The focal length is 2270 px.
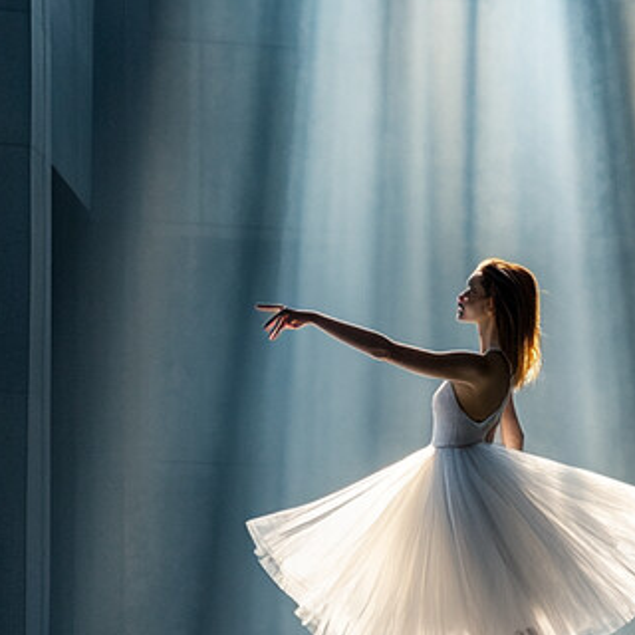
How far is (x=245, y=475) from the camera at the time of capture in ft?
84.4

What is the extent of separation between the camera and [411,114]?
2660cm

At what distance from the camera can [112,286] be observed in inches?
999

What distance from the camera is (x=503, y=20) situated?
1049 inches

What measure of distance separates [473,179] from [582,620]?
19010 mm

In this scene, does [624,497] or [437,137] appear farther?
[437,137]

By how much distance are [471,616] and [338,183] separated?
18.5m

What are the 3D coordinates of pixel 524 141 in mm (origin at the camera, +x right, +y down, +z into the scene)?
(2454, -2079, 26800)

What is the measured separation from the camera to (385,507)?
836cm

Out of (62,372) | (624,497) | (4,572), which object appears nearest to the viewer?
(624,497)

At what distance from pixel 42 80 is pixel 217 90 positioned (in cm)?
729

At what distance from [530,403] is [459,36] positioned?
4450mm

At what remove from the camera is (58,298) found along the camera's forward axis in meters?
25.2

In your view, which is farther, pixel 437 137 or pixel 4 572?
pixel 437 137

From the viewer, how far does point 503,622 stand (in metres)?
7.95

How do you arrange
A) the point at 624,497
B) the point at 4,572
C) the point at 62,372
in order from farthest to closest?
the point at 62,372, the point at 4,572, the point at 624,497

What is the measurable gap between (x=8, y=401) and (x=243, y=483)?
27.3 feet

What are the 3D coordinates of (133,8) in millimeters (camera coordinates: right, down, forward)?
(-2055, -3455, 25393)

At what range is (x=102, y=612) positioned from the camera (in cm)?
2521

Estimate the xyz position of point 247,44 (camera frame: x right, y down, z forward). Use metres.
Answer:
(-0.81, -3.12, 25.91)

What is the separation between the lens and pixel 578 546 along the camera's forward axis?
8177mm

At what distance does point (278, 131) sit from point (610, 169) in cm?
395

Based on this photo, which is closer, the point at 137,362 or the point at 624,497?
the point at 624,497
